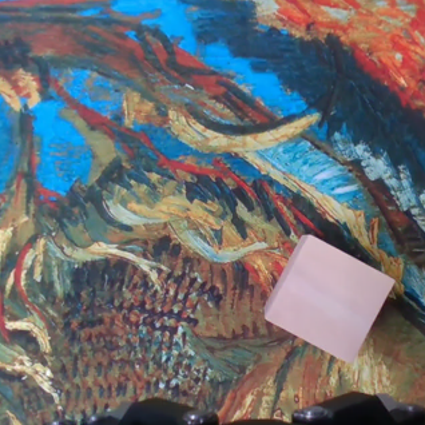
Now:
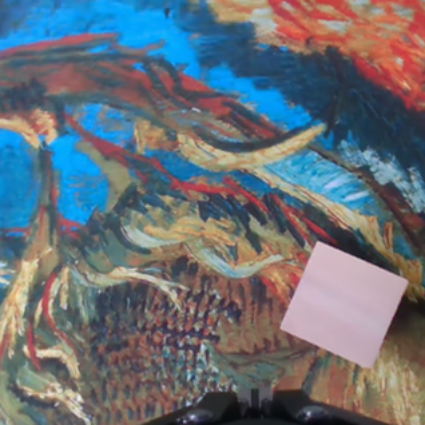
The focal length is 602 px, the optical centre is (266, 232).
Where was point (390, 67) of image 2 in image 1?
[389, 62]
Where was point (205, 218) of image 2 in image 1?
[191, 199]
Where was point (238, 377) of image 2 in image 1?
[214, 361]
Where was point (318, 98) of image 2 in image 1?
[315, 86]
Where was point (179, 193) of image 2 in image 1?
[166, 171]
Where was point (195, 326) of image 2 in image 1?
[174, 308]
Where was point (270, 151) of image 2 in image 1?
[263, 137]
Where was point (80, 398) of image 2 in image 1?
[50, 373]
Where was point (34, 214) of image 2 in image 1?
[10, 180]
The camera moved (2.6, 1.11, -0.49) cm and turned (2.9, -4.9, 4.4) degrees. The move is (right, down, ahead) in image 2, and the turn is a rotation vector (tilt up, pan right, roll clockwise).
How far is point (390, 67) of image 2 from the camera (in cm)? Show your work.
Match in image 1: (389, 62)
Lens distortion: small
With the camera's turn undone = (389, 62) rotated by (-2.9, 4.9, -4.4) degrees = (429, 80)
Disparity in x = 429 - 390 = 39 px
Pixels from centre = 429 - 266 = 163 px
Depth = (focal length × move right - pixels from centre × move ahead) / disparity = (602 × 2.6 - 163 × (-0.49)) / 39 = (1565.2 - (-79.87)) / 39 = 1645.07 / 39 = 42.2 cm
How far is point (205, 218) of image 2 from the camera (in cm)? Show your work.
Match in image 1: (191, 199)
Lens distortion: small
With the camera's turn undone = (191, 199) rotated by (-2.9, 4.9, -4.4) degrees = (242, 233)
Disparity in x = 242 - 205 = 37 px
Pixels from centre = 242 - 266 = -24 px
Depth = (focal length × move right - pixels from centre × move ahead) / disparity = (602 × 2.6 - (-24) × (-0.49)) / 37 = (1565.2 - 11.76) / 37 = 1553.44 / 37 = 42.0 cm
